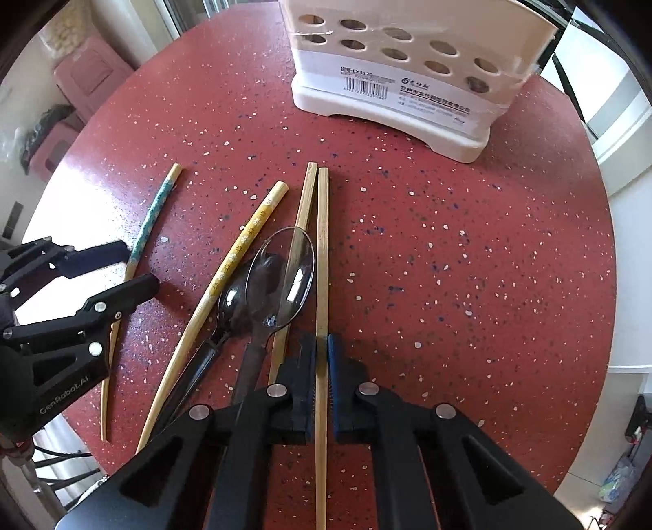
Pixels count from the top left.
Query: How much distance separates the camera from the plain chopstick at (322, 253)?
Result: about 13.5 cm
Query: What's the range from the camera to point (385, 171)?
Result: about 14.8 cm
Query: between point (324, 228) and point (357, 384) which is further from camera
Result: point (324, 228)
Query: If I'm looking through this camera, how far away is point (435, 285)?
Result: about 13.1 cm
Query: closer one? point (215, 98) / point (474, 228)
Result: point (474, 228)
Query: From where this photo was taken, how far away is point (259, 363)?
Result: about 12.5 cm
Query: How much is the distance from the plain chopstick at (322, 253) to point (324, 228)?
Result: about 1.5 cm
